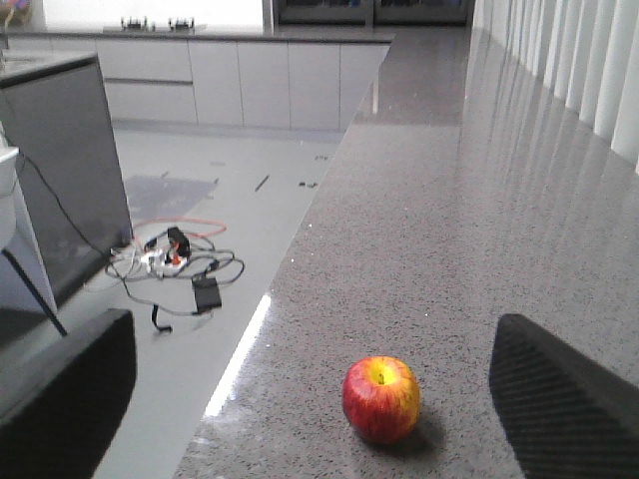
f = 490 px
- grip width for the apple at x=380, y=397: 69 mm
